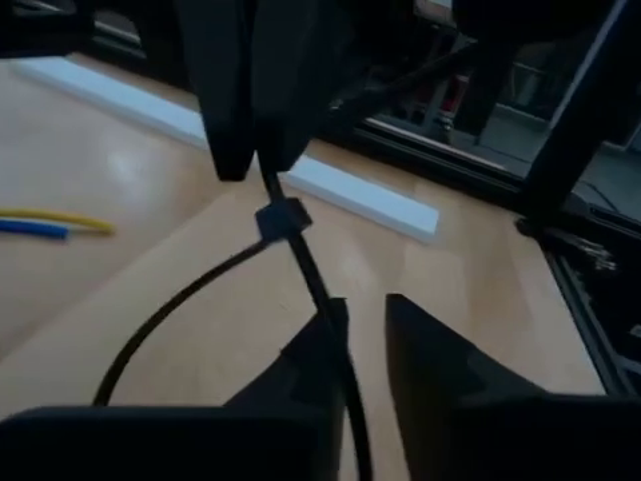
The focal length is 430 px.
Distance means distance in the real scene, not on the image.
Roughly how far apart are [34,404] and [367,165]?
351 millimetres

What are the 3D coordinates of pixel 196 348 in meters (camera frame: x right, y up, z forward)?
(-0.050, -0.043, 0.174)

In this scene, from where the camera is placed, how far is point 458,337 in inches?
3.17

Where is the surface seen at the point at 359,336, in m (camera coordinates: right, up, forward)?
(0.019, -0.046, 0.210)

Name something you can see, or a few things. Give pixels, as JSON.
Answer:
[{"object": "thin black ziptie", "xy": [306, 261]}]

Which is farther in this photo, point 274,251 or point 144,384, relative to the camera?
point 274,251

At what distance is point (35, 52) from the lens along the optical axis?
13.0 centimetres

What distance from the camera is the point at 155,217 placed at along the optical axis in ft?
0.810

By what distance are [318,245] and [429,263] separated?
0.262 ft

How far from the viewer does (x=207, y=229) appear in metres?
0.251

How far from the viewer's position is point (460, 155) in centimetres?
49.2

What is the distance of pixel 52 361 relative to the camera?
0.149m

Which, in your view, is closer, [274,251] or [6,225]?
[6,225]

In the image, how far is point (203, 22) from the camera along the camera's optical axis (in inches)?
2.89

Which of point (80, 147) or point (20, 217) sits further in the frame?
point (80, 147)

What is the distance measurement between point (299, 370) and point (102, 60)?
0.520 meters

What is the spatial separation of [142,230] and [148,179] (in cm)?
6.3

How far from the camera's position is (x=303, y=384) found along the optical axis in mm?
63
